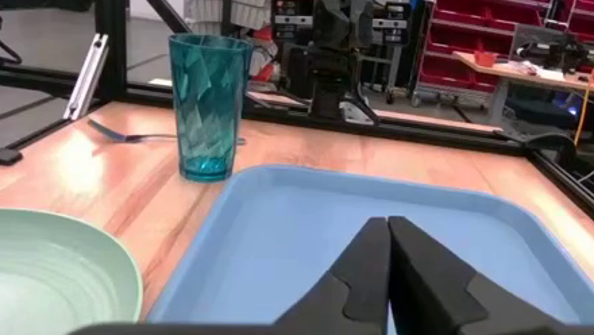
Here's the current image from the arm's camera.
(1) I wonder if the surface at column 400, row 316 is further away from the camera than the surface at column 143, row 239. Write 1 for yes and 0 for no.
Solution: 0
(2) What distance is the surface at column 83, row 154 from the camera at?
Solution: Approximately 54.7 centimeters.
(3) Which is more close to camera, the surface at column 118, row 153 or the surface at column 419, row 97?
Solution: The surface at column 118, row 153.
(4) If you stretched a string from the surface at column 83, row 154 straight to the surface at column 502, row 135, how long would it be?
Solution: Approximately 66.4 centimeters.
